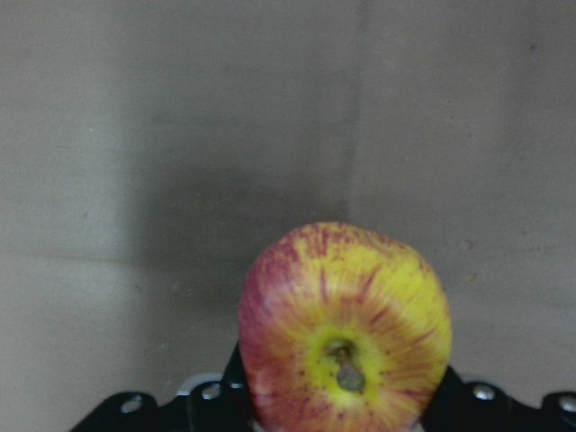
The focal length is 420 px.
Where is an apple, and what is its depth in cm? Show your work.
Pixel: (345, 341)
Edges: (239, 327), (450, 327)
Span in the image = 450 - 239 = 211 px
Physical span ~ 5.9 cm
Distance = focal length * physical span / span in the image = 420 * 5.9 / 211 = 11.7 cm
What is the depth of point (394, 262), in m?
0.115
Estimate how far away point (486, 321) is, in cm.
16.6
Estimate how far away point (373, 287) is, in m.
0.109
